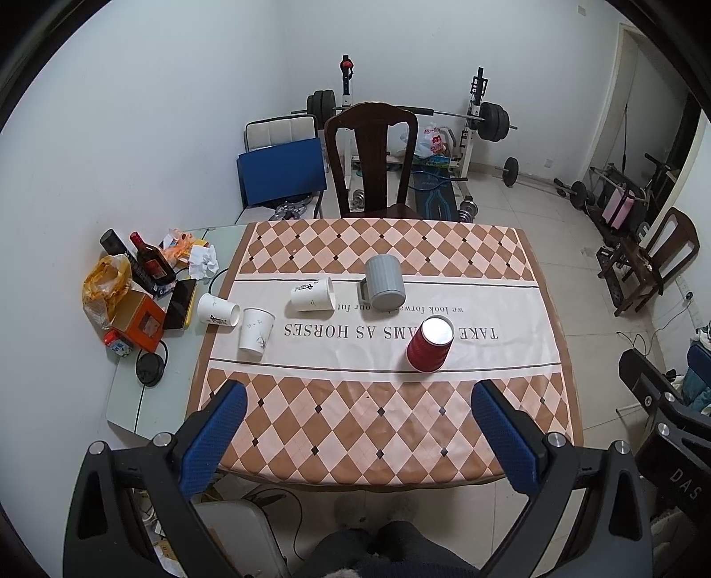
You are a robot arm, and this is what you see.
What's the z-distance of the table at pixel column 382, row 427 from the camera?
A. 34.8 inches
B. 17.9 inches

B

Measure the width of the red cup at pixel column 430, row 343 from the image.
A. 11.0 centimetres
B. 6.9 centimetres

B

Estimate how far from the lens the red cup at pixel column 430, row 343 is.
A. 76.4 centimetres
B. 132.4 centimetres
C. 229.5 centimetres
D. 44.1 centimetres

D

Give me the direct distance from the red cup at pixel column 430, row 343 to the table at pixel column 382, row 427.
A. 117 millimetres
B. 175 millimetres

B

